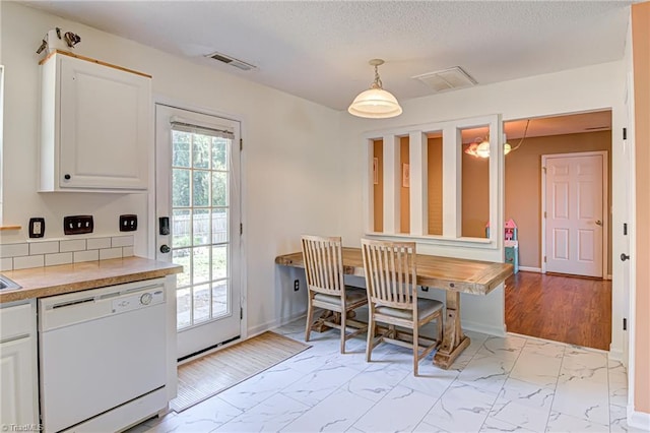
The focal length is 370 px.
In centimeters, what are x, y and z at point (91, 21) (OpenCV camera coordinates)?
(-145, -121, 231)

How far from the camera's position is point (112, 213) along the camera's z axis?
2.50 m

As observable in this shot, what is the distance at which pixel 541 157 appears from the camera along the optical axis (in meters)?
6.39

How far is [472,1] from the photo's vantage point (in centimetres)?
206

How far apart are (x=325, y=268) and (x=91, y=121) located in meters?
1.95

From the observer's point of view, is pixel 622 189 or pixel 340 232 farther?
pixel 340 232

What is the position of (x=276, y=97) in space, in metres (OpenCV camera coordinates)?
(-0.48, -1.19, 3.70)

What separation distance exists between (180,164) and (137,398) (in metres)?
1.66

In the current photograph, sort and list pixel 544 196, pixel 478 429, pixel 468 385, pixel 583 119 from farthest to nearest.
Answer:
pixel 544 196 → pixel 583 119 → pixel 468 385 → pixel 478 429

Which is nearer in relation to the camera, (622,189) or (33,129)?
(33,129)

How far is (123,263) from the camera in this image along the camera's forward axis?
2.30 meters

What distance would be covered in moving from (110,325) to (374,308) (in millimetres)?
1829

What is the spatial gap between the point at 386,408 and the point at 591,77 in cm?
305

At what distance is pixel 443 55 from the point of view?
111 inches

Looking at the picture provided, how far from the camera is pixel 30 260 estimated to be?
2135 mm

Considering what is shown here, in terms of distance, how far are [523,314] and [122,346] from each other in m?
3.98

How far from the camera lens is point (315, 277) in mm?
3262

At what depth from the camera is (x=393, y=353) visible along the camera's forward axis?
10.2 ft

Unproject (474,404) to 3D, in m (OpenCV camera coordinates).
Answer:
(0.94, 1.17, 2.32)

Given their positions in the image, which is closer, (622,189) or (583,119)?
(622,189)

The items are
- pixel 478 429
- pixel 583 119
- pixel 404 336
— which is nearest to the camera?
pixel 478 429

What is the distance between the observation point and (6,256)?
2.05 m

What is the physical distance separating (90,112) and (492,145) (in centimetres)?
324
